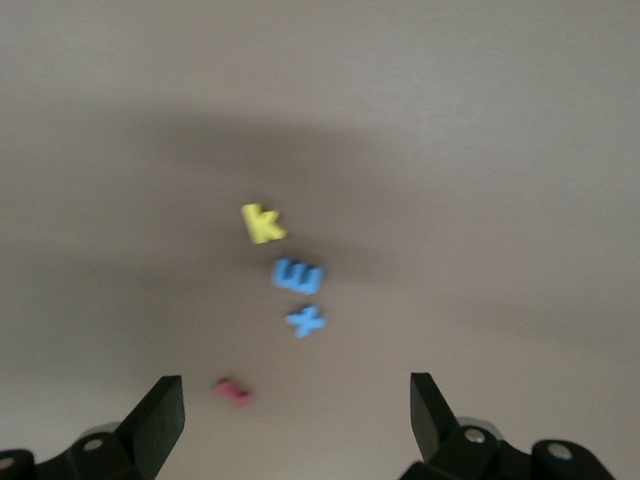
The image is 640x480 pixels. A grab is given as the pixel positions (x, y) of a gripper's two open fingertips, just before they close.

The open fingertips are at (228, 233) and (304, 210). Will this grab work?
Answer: Yes

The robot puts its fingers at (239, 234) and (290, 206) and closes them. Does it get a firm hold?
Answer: Yes

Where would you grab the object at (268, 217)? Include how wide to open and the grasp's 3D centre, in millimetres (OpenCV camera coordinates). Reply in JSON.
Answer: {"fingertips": [[235, 203], [290, 243]], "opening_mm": 54, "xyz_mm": [-48, -15, 313]}

